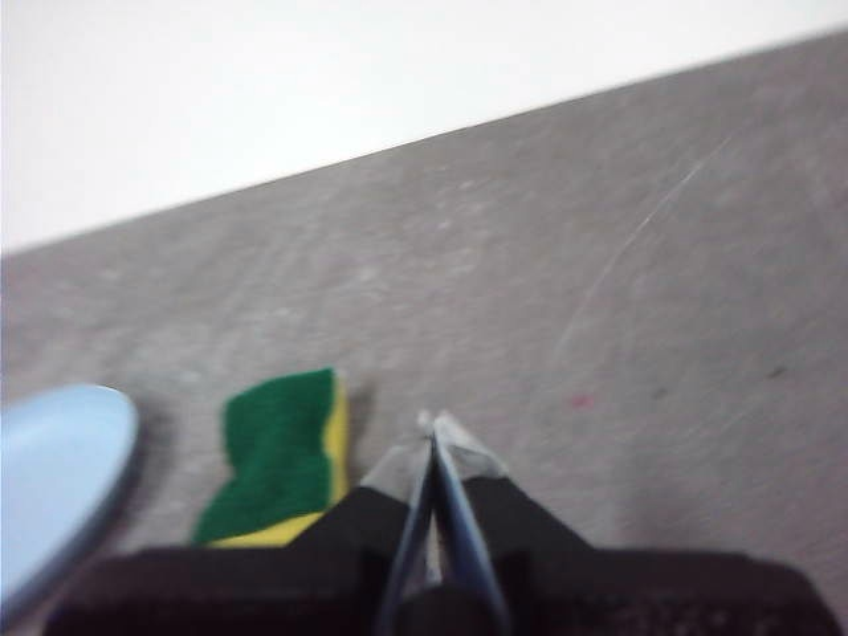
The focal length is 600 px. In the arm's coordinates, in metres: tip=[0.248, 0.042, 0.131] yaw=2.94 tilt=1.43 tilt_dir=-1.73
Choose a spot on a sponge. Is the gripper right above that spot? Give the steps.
Sponge: pixel (281, 455)
Going straight down, the gripper lands: below the image
Gap right in the image ~ -0.103 m
Gap up in the image ~ 0.119 m
Image right, in the arm's axes = (cos(yaw), sin(yaw)) = (cos(2.94), sin(2.94)) = (-0.980, 0.200)
Image up, in the arm's axes = (-sin(yaw), cos(yaw)) = (-0.200, -0.980)
Move = gap right * image right + gap up * image up = -0.103 * (-0.980, 0.200) + 0.119 * (-0.200, -0.980) = (0.077, -0.137) m
New position = tip + move = (0.248, 0.042) + (0.077, -0.137) = (0.325, -0.095) m
Distance to move = sqrt(0.077**2 + (-0.137)**2) = 0.157 m
Lined up (within 0.02 m)? 0.157 >= 0.02, so no
